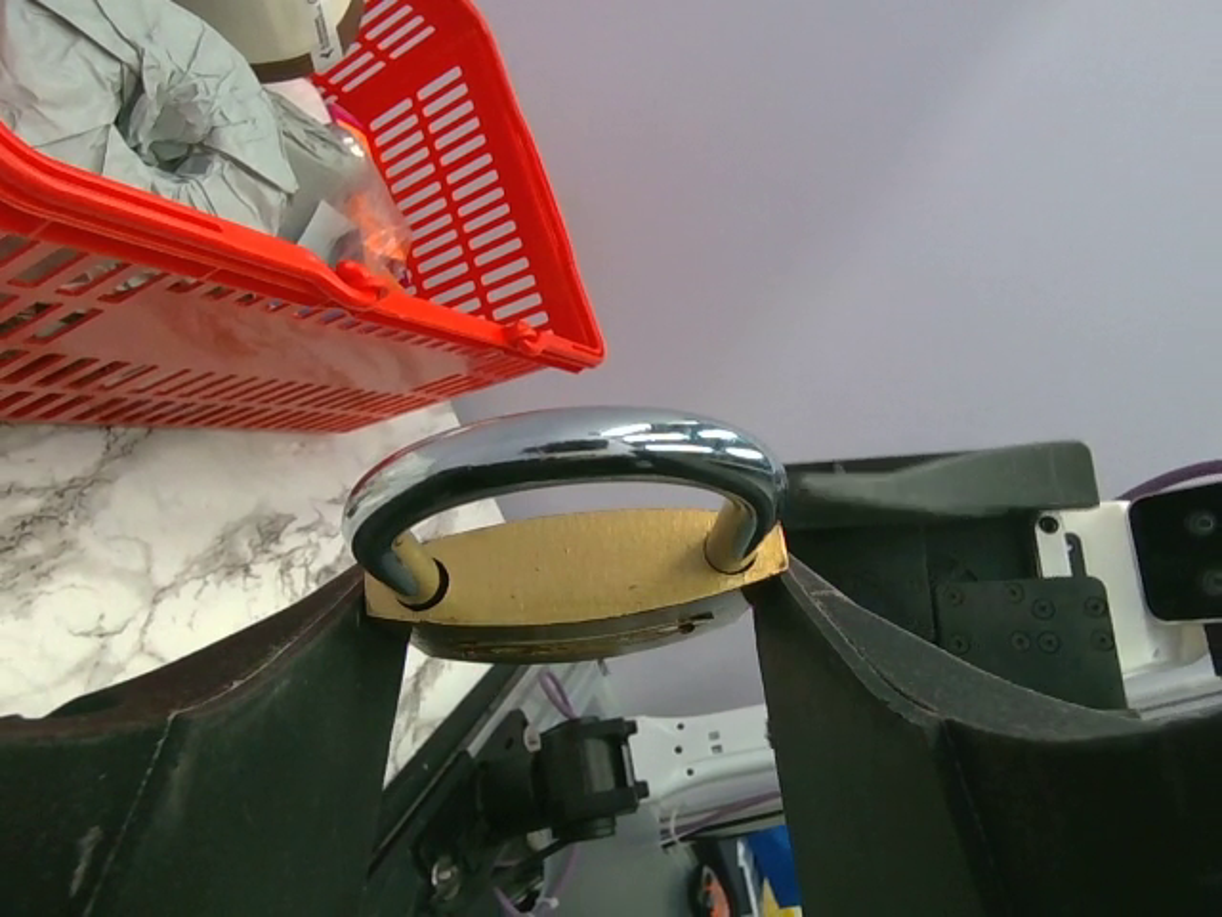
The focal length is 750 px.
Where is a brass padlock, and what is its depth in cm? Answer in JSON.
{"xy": [575, 562], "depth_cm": 12.4}
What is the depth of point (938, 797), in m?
0.06
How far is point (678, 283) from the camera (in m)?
0.78
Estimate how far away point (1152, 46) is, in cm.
63.9
